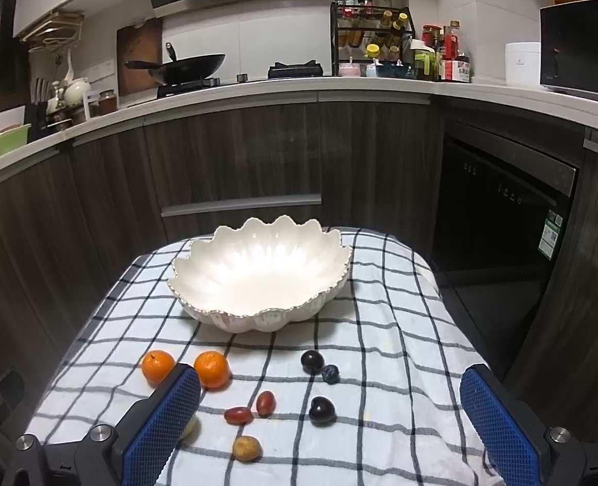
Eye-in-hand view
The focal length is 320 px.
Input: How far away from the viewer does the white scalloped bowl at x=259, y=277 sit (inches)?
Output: 21.5 inches
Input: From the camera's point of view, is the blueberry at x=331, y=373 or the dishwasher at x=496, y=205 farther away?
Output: the dishwasher
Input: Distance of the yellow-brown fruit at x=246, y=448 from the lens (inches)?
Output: 9.9 inches
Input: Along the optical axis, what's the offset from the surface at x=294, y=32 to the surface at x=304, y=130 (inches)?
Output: -11.9 inches
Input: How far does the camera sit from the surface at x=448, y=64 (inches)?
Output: 34.5 inches
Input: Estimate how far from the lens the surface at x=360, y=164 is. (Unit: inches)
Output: 39.8 inches
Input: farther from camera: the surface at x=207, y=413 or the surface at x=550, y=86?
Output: the surface at x=550, y=86
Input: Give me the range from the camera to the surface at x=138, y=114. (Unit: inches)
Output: 36.0 inches
